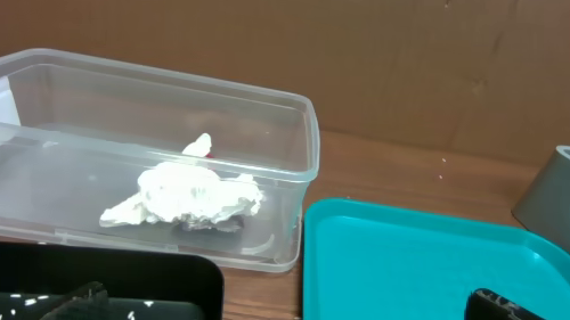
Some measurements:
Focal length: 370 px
What is the depth value of the point at (395,72) in mm? Number only. 574
What's the range from the camera to the point at (275,1) in mm? Number only. 528
I want to know how far the point at (236,292) is from the camera. Give it in mm. Number only. 298
Which sits closer to the camera, the point at (197,73) or the point at (129,218), in this frame? point at (129,218)
